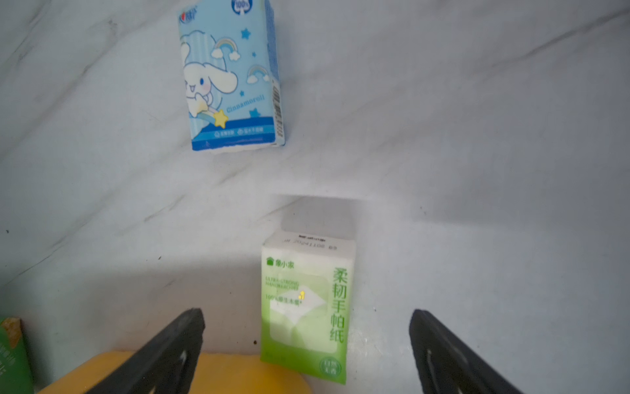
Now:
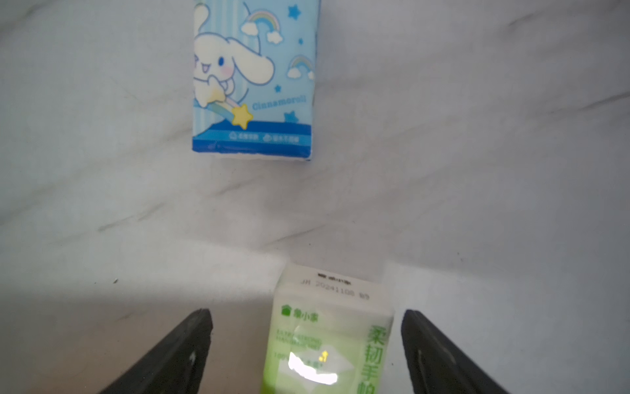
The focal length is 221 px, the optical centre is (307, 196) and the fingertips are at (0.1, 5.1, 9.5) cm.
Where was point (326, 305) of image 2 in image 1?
[301, 255]
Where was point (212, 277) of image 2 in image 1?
[224, 248]
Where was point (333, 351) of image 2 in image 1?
[308, 290]
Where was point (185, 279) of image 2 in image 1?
[206, 251]
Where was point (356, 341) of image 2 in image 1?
[325, 281]
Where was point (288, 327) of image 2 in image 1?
[273, 274]
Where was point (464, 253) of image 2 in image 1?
[425, 206]
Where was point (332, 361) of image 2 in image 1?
[308, 299]
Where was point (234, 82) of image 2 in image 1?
[212, 94]
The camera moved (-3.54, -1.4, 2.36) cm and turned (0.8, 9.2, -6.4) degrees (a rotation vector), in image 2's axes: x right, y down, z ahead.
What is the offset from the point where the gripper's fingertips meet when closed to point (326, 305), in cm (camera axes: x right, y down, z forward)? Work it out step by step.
In image 1: (301, 255)
Lens distortion: small
Without the rotation = (301, 255) rotated by (-0.8, -9.2, 6.4) degrees = (258, 256)
Parallax in x = 258 − 326 = -68 px
Pixels from centre = 258 − 307 = -49 px
Depth = (focal length × move right − pixels from centre × move ahead) / parallax = (221 × (-3.54) − (-49) × 2.36) / (-68) = (-782.34 − (-115.64)) / (-68) = -666.7 / (-68) = 9.8 cm
Right of the camera ≈ 0.9 cm
Down from the camera ≈ 4.5 cm
Offset = (right, down, depth) − fingertips = (0.9, 4.5, 9.8) − (0.1, 5.1, 9.5) = (0.8, -0.6, 0.3) cm
Between the fingers? maybe
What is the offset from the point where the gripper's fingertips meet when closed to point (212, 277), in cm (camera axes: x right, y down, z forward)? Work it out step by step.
In image 1: (224, 248)
Lens distortion: small
Without the rotation = (224, 248) rotated by (-0.8, -9.2, 6.4) degrees = (174, 243)
Parallax in x = 174 − 212 = -38 px
Pixels from centre = 174 − 307 = -133 px
Depth = (focal length × move right − pixels from centre × move ahead) / parallax = (221 × (-3.54) − (-133) × 2.36) / (-38) = (-782.34 − (-313.88)) / (-38) = -468.46 / (-38) = 12.3 cm
Right of the camera ≈ -5.3 cm
Down from the camera ≈ 4.2 cm
Offset = (right, down, depth) − fingertips = (-5.3, 4.2, 12.3) − (0.1, 5.1, 9.5) = (-5.4, -0.9, 2.8) cm
Between the fingers? no
